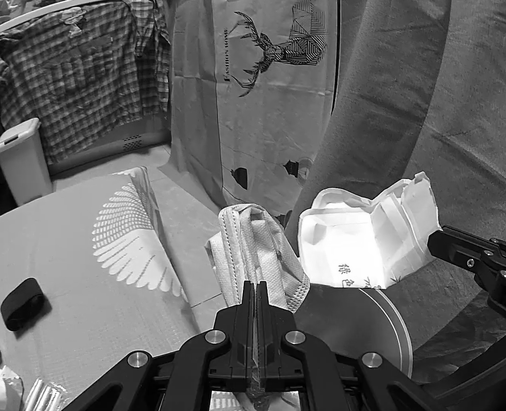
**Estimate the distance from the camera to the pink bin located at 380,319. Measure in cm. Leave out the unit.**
29.0

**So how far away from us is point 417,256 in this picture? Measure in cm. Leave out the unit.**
15.5

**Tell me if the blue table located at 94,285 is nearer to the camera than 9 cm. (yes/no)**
no

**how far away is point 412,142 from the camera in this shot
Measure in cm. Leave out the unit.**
27.3

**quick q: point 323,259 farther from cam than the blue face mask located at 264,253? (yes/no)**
yes

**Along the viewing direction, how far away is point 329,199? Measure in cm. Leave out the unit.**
22.7

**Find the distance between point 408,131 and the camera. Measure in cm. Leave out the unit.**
26.9

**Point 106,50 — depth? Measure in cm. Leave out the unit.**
75.3

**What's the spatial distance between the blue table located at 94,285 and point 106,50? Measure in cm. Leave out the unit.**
100.9

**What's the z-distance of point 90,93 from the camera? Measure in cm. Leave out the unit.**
81.3

